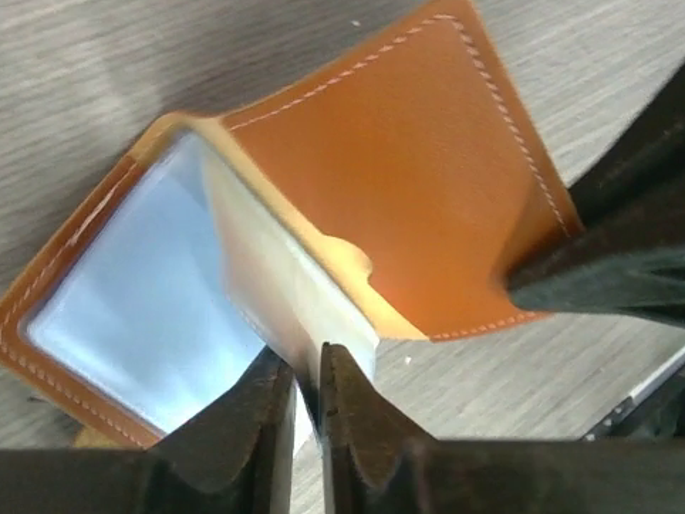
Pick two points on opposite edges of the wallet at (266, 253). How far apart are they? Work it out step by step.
Real size ≈ 13.1 cm
Edge pixels: (9, 367), (536, 135)
Apparent size = √((536 − 9)² + (367 − 135)²) = 576 px
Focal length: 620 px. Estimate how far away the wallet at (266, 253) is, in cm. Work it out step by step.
Depth = focal length × real size ÷ apparent size = 620 × 13.1 ÷ 576 = 14.1 cm
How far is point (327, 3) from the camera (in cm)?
17.7
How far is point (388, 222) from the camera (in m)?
0.144
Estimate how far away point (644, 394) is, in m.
0.343
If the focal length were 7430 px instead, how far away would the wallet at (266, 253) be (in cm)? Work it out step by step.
Depth = focal length × real size ÷ apparent size = 7430 × 13.1 ÷ 576 = 169.0 cm
